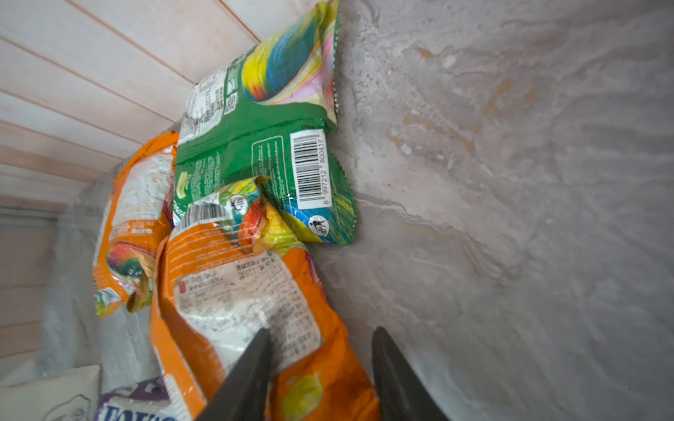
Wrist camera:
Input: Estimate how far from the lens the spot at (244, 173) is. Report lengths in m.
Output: ~0.130 meters
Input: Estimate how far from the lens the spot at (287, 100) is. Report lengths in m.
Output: ~0.124 meters
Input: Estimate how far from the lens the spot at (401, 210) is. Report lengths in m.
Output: ~0.111 meters
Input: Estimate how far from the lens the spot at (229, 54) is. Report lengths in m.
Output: ~0.194 meters
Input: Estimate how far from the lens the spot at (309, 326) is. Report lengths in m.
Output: ~0.082 meters
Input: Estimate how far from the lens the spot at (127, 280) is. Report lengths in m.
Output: ~0.208 meters
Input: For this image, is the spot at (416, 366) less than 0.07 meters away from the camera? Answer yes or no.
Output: no
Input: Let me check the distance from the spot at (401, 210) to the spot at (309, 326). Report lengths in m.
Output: ~0.063 meters
